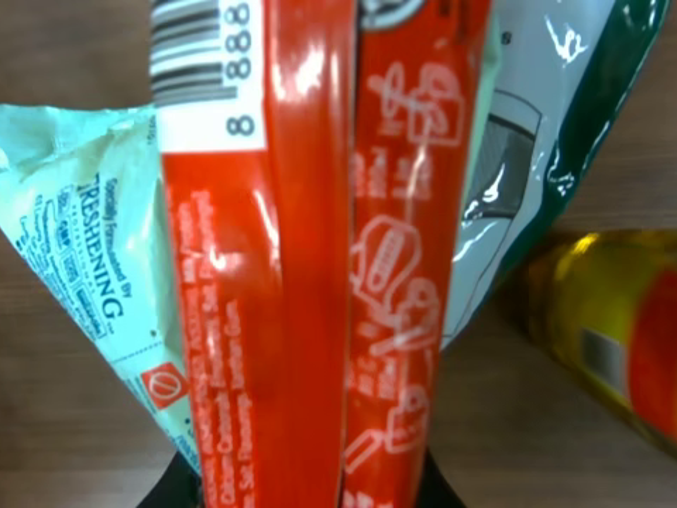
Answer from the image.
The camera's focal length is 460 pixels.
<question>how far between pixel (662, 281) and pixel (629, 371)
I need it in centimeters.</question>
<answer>2.7</answer>
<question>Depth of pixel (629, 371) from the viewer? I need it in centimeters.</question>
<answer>13.8</answer>
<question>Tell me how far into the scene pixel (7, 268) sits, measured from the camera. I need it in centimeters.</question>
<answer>24.0</answer>
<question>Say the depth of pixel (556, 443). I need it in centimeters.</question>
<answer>21.6</answer>
